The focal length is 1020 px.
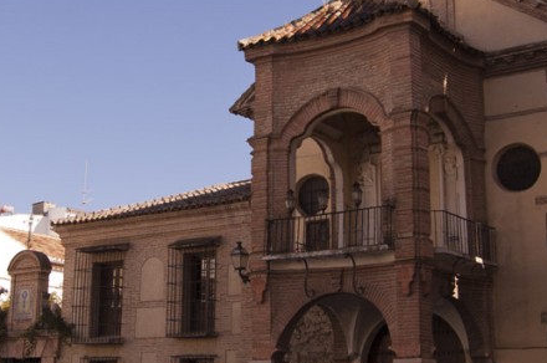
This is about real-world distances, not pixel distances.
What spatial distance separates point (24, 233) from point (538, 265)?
24351 mm

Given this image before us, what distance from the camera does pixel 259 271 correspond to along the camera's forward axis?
17.1 metres

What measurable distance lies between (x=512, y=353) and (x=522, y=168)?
10.4ft

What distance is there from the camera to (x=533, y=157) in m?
17.8

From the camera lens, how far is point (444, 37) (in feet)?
56.3

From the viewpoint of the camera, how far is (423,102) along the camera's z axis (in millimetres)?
16418

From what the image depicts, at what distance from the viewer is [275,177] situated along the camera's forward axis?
17442mm

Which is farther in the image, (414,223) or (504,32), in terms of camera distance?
(504,32)

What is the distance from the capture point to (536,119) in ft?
58.4

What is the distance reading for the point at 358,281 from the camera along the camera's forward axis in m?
16.3

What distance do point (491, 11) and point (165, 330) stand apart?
9826mm

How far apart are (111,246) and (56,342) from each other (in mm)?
2606

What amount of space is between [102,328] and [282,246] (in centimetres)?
854

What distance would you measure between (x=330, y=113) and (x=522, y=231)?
382cm

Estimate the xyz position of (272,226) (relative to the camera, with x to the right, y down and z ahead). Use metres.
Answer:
(-0.01, 0.75, 17.08)

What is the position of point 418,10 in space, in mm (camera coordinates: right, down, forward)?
(2333, -2758, 16400)

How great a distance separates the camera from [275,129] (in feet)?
57.8

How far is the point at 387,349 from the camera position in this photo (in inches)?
758

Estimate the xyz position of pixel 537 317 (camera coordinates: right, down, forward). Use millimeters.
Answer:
(4307, 2210, 17043)
